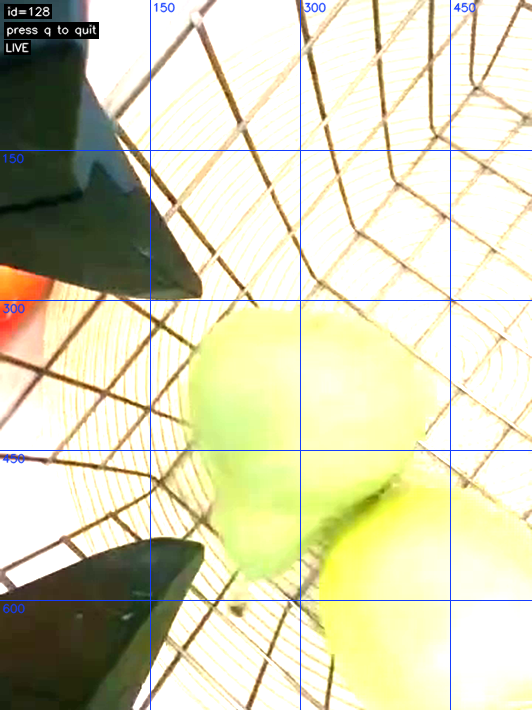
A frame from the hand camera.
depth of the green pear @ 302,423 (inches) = 4.9
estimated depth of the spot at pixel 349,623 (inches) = 5.2
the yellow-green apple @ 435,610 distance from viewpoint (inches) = 4.7
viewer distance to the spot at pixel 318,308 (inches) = 8.3
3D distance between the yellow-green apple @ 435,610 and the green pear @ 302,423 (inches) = 2.3
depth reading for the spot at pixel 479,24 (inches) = 8.9
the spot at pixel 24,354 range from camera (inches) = 8.8
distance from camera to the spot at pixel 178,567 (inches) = 3.6
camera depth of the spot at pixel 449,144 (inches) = 8.6
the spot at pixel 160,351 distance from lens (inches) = 8.4
